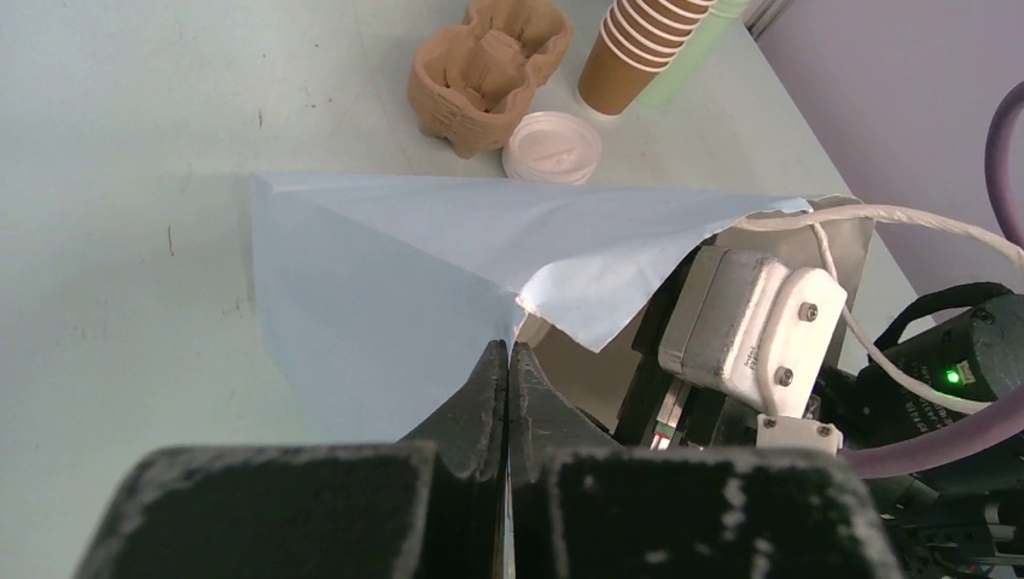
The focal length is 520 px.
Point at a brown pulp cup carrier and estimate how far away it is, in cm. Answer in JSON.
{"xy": [484, 60], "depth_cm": 49.7}
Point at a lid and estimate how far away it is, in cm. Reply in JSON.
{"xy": [552, 150], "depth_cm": 52.2}
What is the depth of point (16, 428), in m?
0.299
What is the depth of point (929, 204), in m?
0.742
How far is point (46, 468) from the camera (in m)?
0.296
